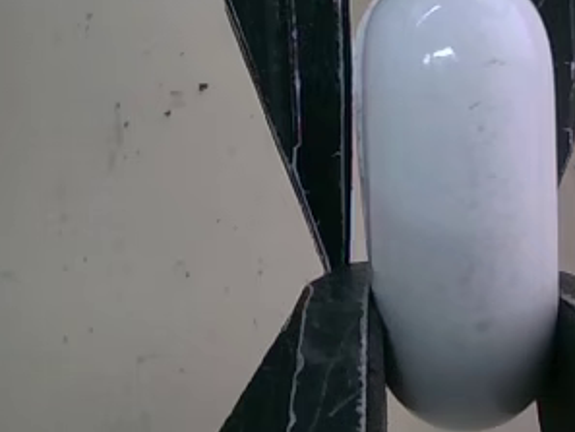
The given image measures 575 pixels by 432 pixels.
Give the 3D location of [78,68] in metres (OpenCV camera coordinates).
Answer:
(-0.044, -0.032, 0.171)

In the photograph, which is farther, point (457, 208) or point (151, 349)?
point (151, 349)

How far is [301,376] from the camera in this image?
71 mm

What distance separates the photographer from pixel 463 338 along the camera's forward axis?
7.7 centimetres

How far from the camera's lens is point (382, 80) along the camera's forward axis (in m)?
0.079

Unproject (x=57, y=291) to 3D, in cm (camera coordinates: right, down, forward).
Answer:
(-4.5, 1.5, 15.9)

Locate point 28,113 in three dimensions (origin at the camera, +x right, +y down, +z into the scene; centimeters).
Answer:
(-5.4, -2.2, 16.9)

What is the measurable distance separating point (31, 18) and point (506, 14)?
0.128 meters

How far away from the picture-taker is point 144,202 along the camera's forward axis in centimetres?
16.2

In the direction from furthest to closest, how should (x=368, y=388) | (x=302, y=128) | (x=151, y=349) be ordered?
(x=151, y=349)
(x=302, y=128)
(x=368, y=388)

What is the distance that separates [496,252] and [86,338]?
0.103 meters

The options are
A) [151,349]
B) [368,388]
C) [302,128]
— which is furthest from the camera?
[151,349]

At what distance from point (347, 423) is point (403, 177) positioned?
0.026m

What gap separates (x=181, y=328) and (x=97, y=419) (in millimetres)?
23

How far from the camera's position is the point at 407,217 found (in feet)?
0.255

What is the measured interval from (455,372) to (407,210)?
0.018 meters

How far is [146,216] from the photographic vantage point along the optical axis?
0.529 feet

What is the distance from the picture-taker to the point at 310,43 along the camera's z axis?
0.097 m

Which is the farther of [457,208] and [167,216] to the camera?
[167,216]

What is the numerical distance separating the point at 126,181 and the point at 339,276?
3.31 inches

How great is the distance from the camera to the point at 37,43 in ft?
0.568

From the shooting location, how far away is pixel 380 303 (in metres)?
0.083

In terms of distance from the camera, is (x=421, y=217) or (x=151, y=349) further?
(x=151, y=349)
